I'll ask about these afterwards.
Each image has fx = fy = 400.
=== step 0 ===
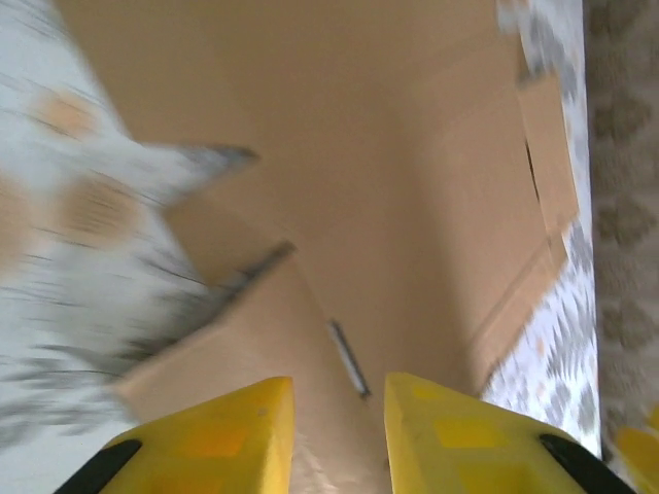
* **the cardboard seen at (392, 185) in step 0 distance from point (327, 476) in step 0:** 18.3 cm
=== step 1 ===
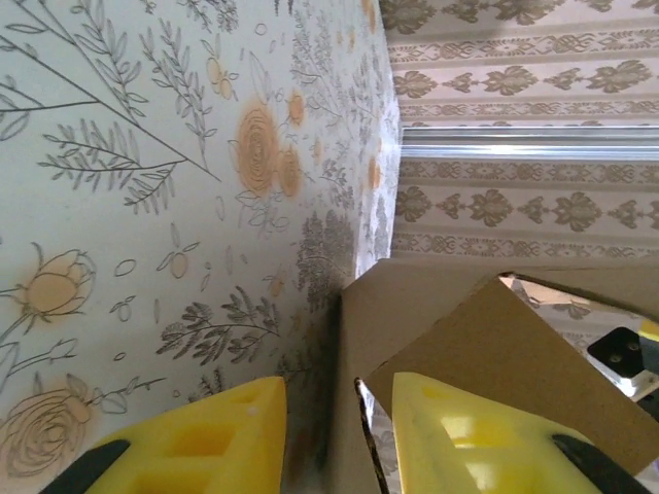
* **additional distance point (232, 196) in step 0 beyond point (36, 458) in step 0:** 5.2 cm
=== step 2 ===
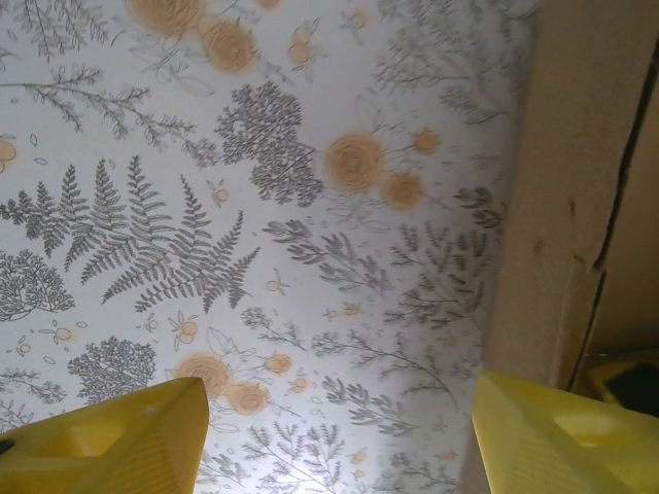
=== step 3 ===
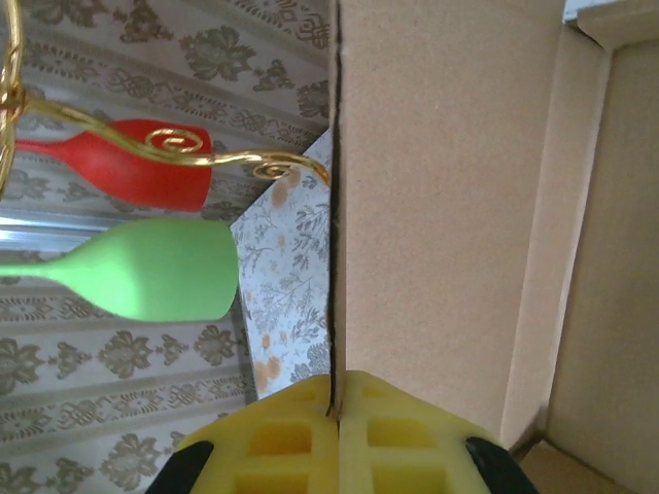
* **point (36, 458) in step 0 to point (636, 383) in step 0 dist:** 65.2 cm
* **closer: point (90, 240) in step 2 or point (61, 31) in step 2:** point (61, 31) in step 2
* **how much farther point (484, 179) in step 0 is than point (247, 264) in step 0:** 14.7 cm
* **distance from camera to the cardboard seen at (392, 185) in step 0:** 27.0 cm
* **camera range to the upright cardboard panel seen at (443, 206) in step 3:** 15.1 cm
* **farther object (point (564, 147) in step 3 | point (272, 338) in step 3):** point (272, 338) in step 3
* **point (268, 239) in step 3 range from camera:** 59.1 cm
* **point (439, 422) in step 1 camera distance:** 6.8 cm
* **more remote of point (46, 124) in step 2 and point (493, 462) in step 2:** point (46, 124) in step 2
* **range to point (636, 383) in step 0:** 53.1 cm
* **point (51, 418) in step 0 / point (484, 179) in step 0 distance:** 33.3 cm
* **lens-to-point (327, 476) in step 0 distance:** 23.0 cm
